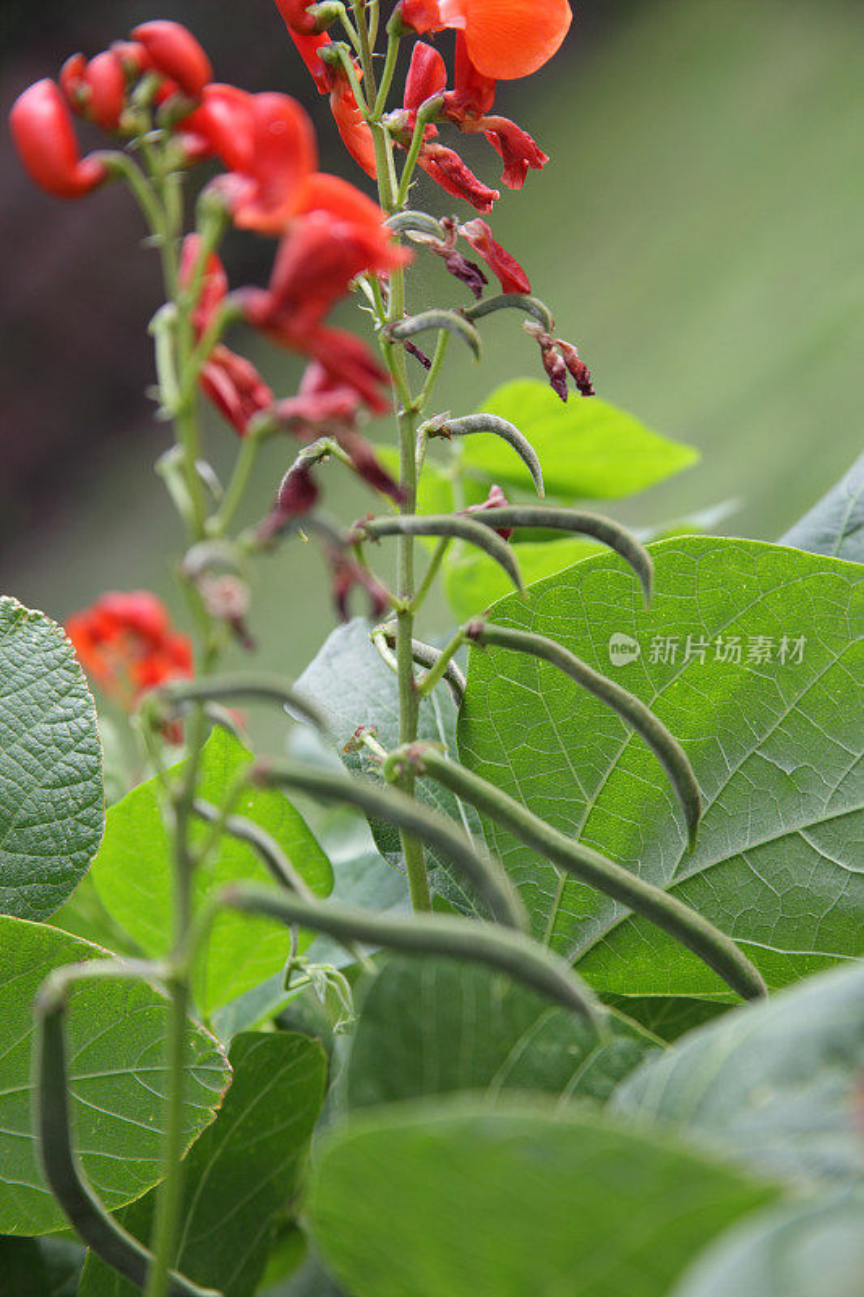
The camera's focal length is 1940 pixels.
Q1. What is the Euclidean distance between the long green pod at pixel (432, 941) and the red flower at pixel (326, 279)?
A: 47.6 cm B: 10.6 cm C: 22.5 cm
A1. B

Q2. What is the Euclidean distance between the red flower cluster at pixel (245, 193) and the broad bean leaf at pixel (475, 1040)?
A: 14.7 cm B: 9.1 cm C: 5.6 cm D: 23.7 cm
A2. A

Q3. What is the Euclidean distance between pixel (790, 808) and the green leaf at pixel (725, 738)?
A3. 2.1 cm

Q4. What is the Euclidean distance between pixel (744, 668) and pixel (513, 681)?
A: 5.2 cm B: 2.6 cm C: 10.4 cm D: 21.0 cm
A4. A

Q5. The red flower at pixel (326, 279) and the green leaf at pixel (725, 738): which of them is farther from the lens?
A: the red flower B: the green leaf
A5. B

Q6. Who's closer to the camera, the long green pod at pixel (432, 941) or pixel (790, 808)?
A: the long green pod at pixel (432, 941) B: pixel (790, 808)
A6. A

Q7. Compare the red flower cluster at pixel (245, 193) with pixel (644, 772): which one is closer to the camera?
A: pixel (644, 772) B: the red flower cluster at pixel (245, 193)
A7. B

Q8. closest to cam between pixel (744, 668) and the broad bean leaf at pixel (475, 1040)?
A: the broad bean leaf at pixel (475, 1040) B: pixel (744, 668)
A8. A

